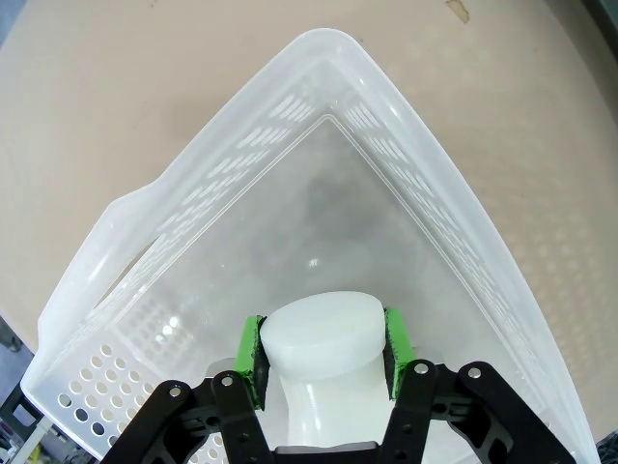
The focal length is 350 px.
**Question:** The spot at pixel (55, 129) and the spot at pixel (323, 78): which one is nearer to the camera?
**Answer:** The spot at pixel (323, 78)

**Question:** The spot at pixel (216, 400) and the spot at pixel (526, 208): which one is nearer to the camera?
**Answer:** The spot at pixel (216, 400)

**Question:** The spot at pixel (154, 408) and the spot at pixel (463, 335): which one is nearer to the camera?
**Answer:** The spot at pixel (154, 408)

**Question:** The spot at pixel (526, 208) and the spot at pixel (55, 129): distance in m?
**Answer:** 0.251 meters

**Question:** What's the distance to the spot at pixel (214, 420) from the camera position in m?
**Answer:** 0.102 meters

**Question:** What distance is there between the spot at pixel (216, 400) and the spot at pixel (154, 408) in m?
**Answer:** 0.020 meters

